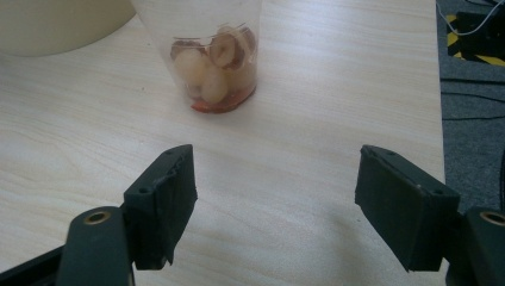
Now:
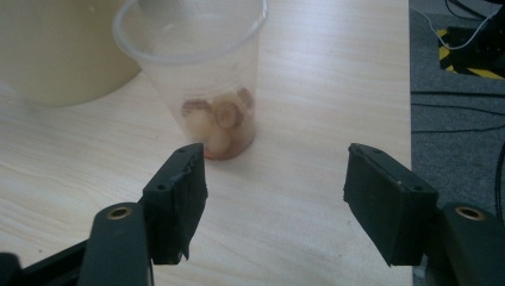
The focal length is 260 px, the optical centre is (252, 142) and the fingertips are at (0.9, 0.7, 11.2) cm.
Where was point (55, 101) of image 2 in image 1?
[27, 49]
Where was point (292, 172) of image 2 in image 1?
[300, 126]
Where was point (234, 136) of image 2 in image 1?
[232, 83]
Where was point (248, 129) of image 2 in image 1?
[249, 77]
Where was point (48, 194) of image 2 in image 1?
[11, 149]
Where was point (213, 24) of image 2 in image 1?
out of view
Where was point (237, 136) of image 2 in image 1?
[236, 84]
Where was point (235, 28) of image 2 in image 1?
out of view
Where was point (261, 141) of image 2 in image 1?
[264, 93]
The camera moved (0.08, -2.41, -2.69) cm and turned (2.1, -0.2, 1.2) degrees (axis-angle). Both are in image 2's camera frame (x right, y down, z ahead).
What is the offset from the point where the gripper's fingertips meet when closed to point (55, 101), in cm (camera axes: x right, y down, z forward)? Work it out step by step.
In image 1: (27, 49)
Lens distortion: small
Without the rotation = (27, 49) rotated by (-2.1, 0.2, -1.2) degrees = (29, 64)
Shift in y = 64 - 101 = -37 px
Pixels from centre = 64 - 142 = -78 px
Depth = (focal length * move down - pixels from centre * move ahead) / shift = (260 * (-2.41) - (-78) * (-2.69)) / (-37) = (-626.6 - 209.82) / (-37) = -836.42 / (-37) = 22.6 cm
Right of the camera ~ -17.3 cm
Down from the camera ~ -3.6 cm
Offset = (right, down, depth) - fingertips = (-17.3, -3.6, 22.6) - (0.9, 0.7, 11.2) = (-18.2, -4.3, 11.4) cm
Is that point where the fingertips would close? no
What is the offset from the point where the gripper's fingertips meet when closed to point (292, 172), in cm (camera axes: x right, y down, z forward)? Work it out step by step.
In image 1: (300, 126)
Lens distortion: small
Without the rotation = (300, 126) rotated by (-2.1, 0.2, -1.2) degrees = (301, 135)
Shift in y = 135 - 172 = -37 px
Pixels from centre = 135 - 142 = -7 px
Depth = (focal length * move down - pixels from centre * move ahead) / shift = (260 * (-2.41) - (-7) * (-2.69)) / (-37) = (-626.6 - 18.83) / (-37) = -645.43 / (-37) = 17.4 cm
Right of the camera = (x - centre x) * depth / focal length = (292 - 252) * 17.4 / 260 = 2.7 cm
Down from the camera = (y - centre y) * depth / focal length = (172 - 142) * 17.4 / 260 = 2.0 cm
Offset = (right, down, depth) - fingertips = (2.7, 2.0, 17.4) - (0.9, 0.7, 11.2) = (1.8, 1.3, 6.2) cm
Is that point where the fingertips would close? no
